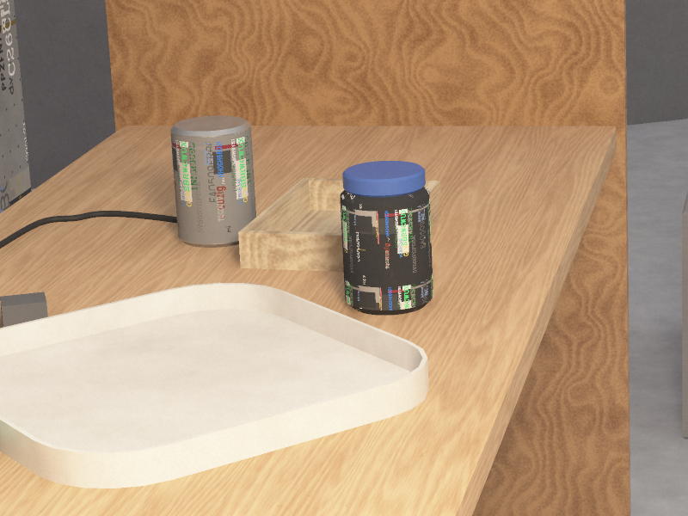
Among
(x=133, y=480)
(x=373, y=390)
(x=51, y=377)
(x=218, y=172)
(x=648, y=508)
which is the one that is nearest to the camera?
(x=133, y=480)

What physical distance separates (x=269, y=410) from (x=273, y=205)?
1.531 feet

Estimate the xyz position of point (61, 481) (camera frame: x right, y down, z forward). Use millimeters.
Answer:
(-187, 148, 1377)

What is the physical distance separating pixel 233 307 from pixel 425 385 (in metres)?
0.271

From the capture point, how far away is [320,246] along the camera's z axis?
1823 millimetres

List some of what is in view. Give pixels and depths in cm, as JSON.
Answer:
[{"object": "block", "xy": [22, 308], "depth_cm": 170.4}, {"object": "can", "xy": [212, 179], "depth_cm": 189.8}]

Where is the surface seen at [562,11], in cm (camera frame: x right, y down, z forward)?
(24.2, -27.3, 230.4)

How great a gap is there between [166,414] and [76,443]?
7.6 centimetres

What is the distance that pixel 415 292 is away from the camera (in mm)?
1693

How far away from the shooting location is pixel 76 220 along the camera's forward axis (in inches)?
80.14

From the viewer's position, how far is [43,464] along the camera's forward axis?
1.386 metres

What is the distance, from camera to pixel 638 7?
5494 mm

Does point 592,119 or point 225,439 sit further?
point 592,119

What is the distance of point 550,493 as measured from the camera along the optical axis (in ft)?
8.098

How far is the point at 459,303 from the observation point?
172.0 centimetres

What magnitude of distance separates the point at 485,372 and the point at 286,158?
2.445ft

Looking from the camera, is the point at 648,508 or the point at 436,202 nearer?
the point at 436,202

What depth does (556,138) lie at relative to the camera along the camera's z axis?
89.93 inches
